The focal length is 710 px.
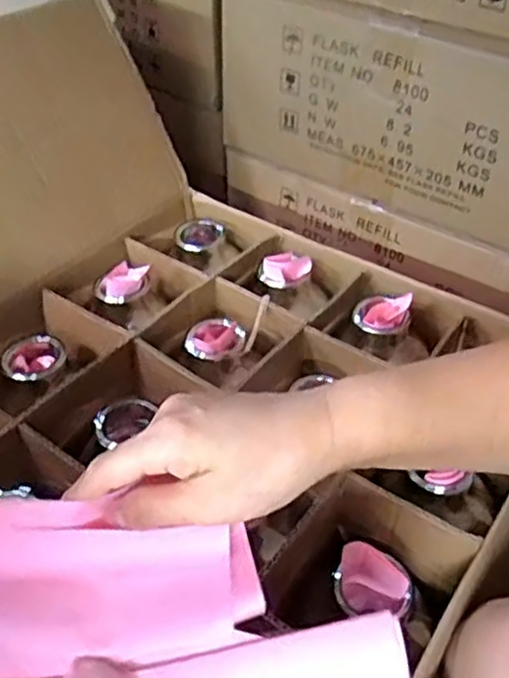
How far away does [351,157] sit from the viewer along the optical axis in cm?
79.7

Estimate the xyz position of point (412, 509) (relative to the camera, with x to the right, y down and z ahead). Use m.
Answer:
(0.110, 0.116, 0.504)

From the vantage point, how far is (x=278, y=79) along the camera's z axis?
0.796 meters

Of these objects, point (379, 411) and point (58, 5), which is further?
point (58, 5)

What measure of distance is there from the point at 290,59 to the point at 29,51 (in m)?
0.275

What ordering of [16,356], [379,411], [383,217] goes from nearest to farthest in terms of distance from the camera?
[379,411] < [16,356] < [383,217]

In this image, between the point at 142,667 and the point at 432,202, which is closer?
the point at 142,667

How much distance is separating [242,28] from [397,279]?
365 millimetres

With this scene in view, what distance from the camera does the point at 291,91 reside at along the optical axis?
793 millimetres

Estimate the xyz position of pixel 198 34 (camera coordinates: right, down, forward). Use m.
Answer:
(-0.076, -0.407, 0.912)

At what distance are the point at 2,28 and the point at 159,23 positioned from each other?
0.334 metres

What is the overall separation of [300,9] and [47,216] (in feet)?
1.142

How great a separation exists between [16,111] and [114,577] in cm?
47.4

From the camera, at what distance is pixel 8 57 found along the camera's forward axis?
26.05 inches

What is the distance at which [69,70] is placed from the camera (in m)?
0.699

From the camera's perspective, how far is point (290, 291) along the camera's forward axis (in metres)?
0.697

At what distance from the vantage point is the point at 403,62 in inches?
26.85

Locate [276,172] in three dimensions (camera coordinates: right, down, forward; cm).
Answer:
(2.8, -21.3, 88.5)

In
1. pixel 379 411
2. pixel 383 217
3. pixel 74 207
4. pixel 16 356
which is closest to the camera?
pixel 379 411

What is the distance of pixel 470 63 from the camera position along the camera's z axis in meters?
0.638

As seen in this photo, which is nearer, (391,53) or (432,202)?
(391,53)

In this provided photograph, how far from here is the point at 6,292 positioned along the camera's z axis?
2.194 feet

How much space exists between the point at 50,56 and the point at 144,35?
31.9 cm
